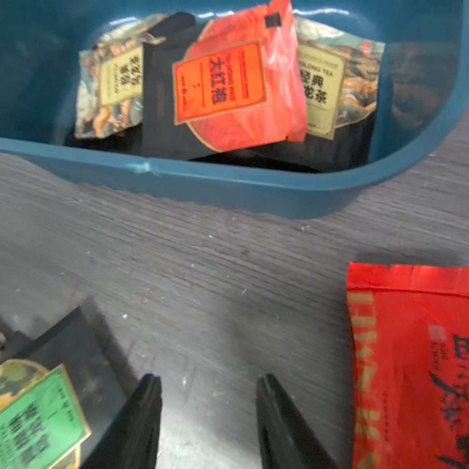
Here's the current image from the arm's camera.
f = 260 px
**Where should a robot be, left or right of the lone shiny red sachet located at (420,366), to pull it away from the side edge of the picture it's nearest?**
left

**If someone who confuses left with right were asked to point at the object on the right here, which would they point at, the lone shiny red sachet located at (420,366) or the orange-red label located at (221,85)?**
the orange-red label

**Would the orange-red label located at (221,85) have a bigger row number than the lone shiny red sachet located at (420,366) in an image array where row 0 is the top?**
no

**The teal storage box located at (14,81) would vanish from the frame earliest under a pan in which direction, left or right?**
right

